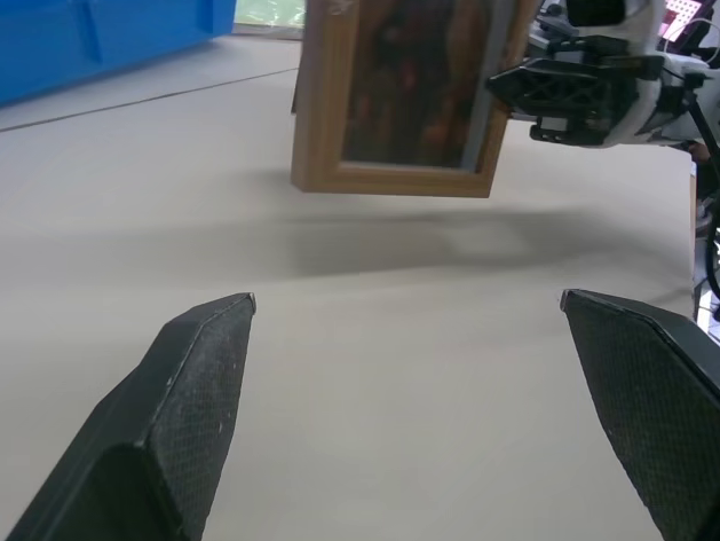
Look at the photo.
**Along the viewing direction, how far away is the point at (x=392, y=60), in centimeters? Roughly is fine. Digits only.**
21

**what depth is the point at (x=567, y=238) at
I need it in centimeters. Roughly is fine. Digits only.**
31

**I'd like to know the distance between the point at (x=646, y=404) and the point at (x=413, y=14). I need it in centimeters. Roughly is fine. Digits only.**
20

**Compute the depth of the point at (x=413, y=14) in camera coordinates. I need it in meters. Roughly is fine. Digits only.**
0.21

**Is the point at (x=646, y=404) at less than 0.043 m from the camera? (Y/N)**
N

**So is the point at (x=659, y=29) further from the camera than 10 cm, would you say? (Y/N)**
Y

